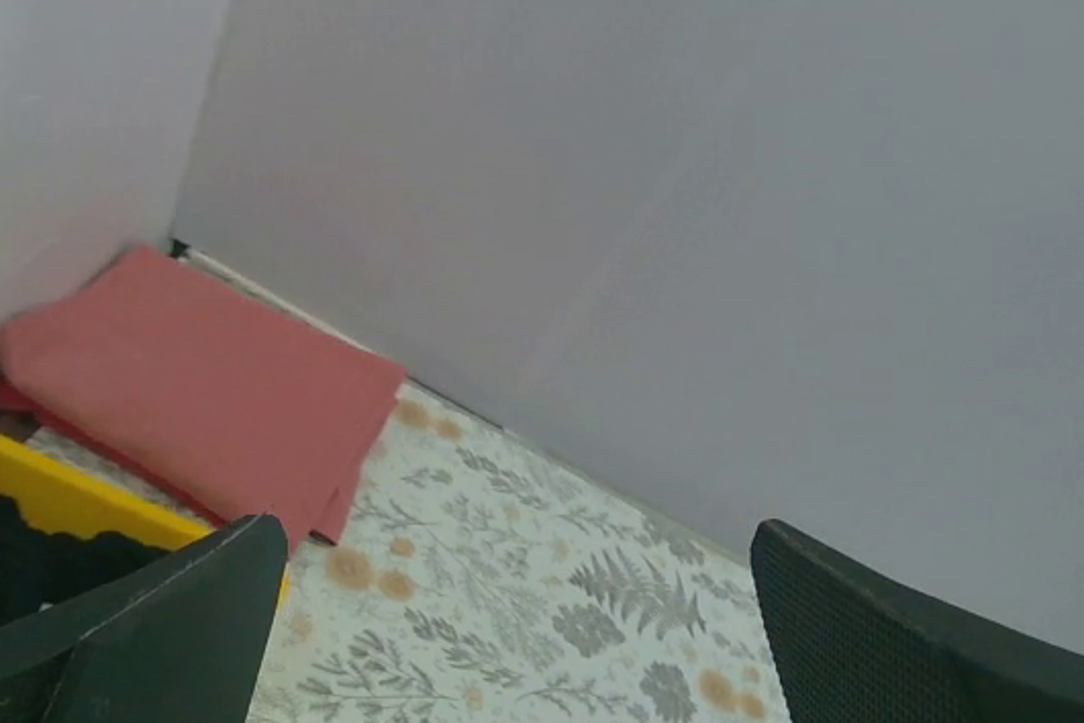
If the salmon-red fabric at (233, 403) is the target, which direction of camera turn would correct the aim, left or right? left
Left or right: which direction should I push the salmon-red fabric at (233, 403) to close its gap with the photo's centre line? right
